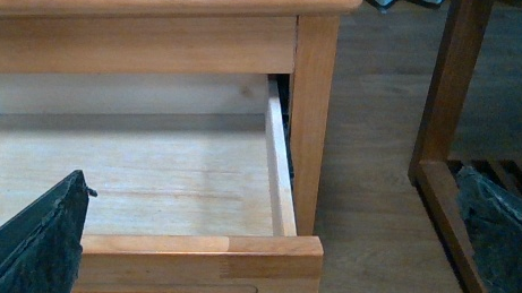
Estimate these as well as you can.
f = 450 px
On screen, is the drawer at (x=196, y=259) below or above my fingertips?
Below

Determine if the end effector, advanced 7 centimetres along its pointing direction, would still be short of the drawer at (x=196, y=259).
Yes

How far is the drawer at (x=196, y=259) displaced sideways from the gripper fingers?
Left by 2.6 centimetres

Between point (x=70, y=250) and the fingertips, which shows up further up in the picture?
The fingertips

